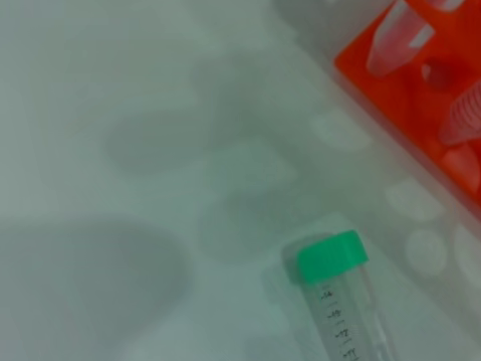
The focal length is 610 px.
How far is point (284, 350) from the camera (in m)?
0.188
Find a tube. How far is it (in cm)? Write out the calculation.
Location: (352, 356)
Endpoints: (327, 353), (387, 332)
Size in pixels = sqrt((387 - 327)**2 + (353 - 332)**2) = 64 px
Real size ~ 2.2 cm
Depth = focal length * real size / size in pixels = 610 * 2.2 / 64 = 21.0 cm
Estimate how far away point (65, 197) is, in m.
0.179
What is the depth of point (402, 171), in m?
0.221
